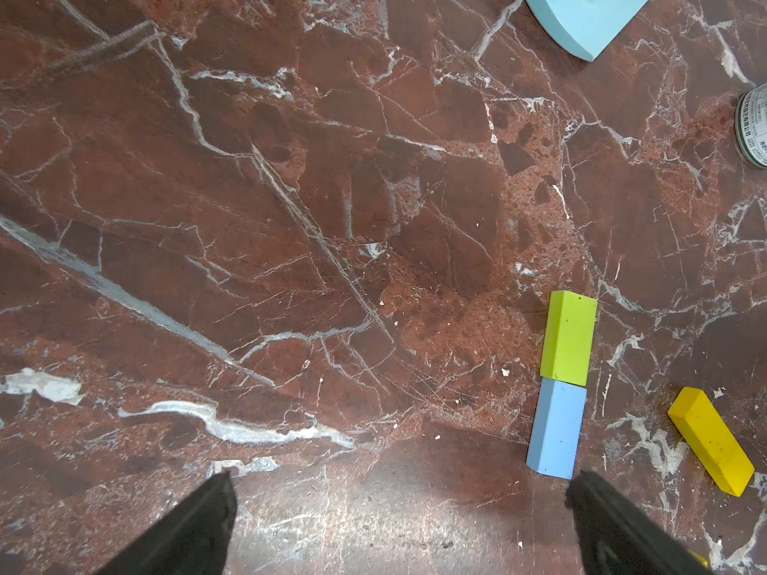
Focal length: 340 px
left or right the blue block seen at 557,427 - Right.
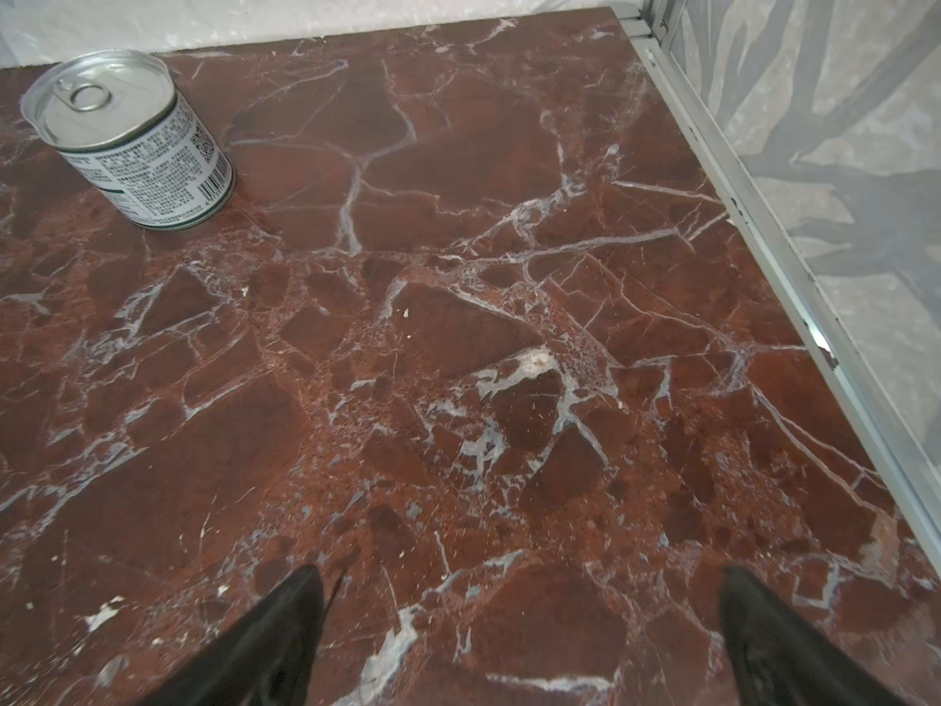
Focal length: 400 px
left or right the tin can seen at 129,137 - Left.
